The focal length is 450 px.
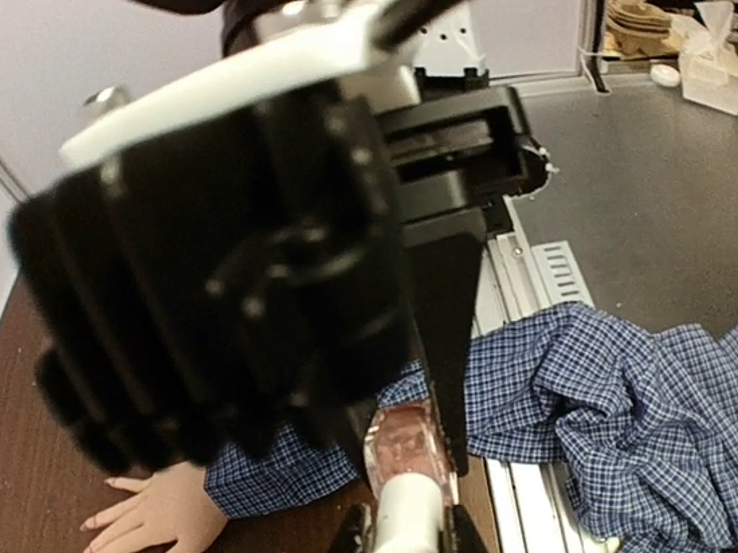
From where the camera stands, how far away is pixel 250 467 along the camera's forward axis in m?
0.304

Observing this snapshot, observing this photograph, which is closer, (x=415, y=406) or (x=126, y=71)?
(x=415, y=406)

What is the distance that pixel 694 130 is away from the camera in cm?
49.1

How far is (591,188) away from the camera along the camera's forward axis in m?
0.466

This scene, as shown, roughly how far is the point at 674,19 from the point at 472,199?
3.005ft

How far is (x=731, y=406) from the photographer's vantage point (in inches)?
10.36

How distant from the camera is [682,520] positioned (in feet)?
0.724

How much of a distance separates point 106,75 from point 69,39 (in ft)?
0.276

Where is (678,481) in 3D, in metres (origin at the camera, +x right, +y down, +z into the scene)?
(0.197, 0.131, 0.221)

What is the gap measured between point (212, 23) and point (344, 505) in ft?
1.904

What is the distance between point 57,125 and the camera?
1.975 feet

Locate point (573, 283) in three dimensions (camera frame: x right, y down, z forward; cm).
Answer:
(19.3, 0.6, 39.8)

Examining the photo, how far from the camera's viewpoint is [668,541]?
0.231 meters

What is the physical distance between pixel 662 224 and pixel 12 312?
3.014 feet

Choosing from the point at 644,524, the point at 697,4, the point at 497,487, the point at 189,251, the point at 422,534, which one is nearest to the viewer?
the point at 189,251

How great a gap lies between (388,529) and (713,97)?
2.389 feet

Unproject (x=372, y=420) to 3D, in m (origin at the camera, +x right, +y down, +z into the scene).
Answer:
(0.001, 0.042, 0.126)

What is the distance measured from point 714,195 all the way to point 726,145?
0.121m

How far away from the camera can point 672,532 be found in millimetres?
219

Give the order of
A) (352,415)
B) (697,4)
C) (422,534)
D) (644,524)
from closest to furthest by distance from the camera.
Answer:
1. (422,534)
2. (352,415)
3. (644,524)
4. (697,4)

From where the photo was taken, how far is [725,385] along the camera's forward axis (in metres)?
0.269

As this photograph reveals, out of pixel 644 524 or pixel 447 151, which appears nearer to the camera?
pixel 447 151

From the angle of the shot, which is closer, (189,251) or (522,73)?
(189,251)
